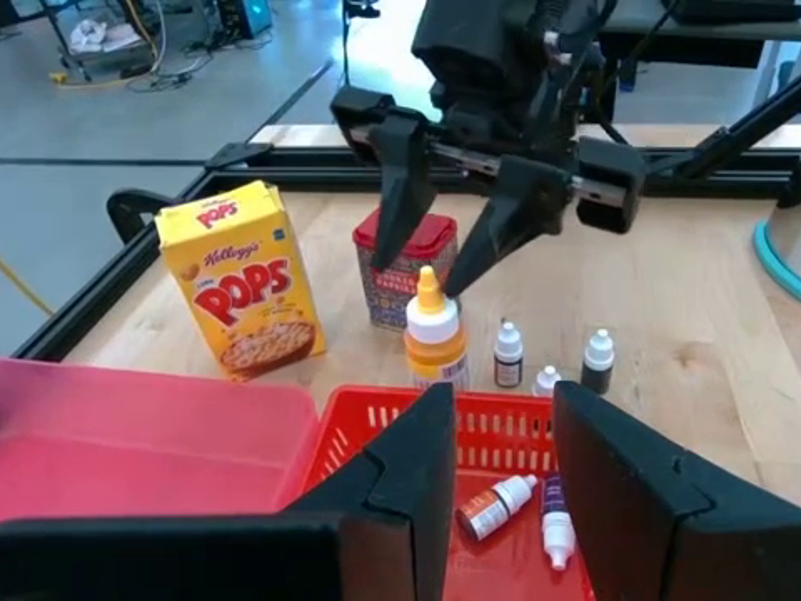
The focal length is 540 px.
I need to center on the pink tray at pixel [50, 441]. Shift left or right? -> From what I can see, left.
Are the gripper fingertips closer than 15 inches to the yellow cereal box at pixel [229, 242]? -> yes
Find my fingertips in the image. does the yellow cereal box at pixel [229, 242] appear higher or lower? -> The yellow cereal box at pixel [229, 242] is higher in the image.
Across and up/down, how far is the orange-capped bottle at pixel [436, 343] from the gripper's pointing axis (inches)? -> Shift 0.7 inches left and 2.3 inches down.
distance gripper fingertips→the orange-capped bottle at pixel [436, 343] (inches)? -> 6.8 inches, roughly.
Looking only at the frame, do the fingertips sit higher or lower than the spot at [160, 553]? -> The fingertips are higher in the frame.
